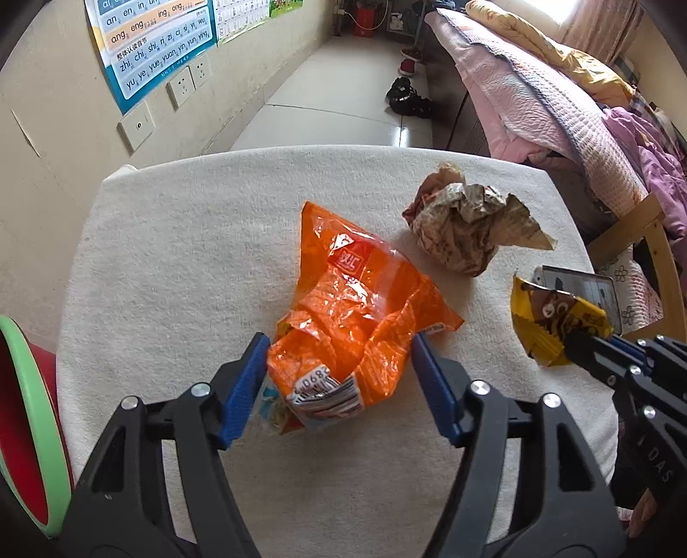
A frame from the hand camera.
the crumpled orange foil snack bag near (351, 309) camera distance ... 4.5 in.
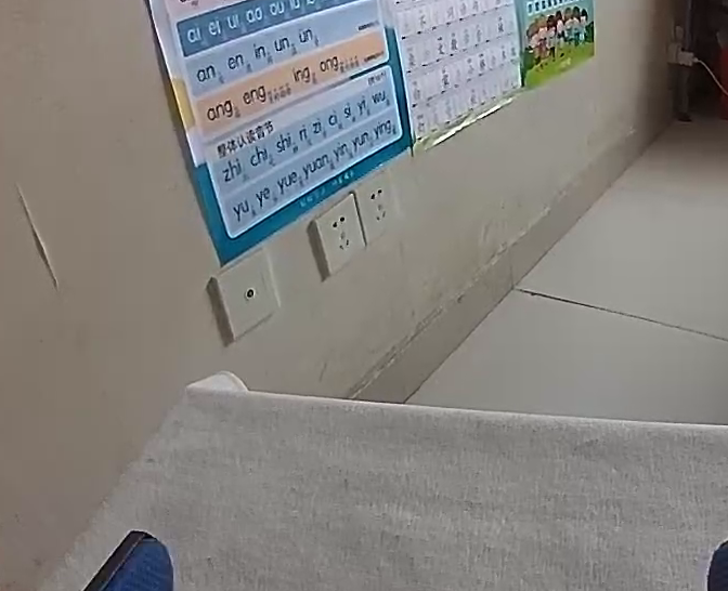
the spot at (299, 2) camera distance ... 30.3 in.
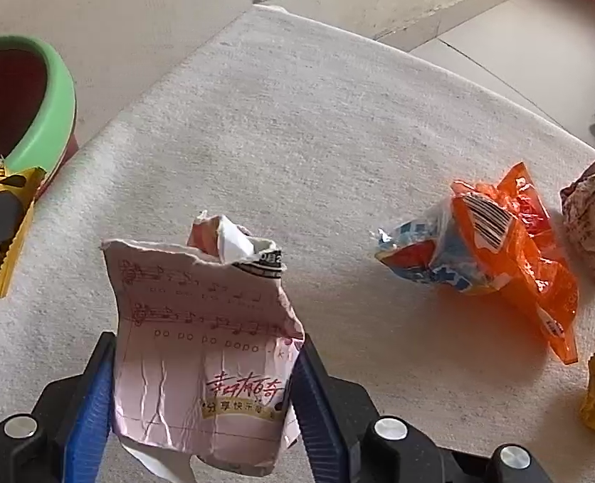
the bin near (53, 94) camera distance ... 9.7 in.
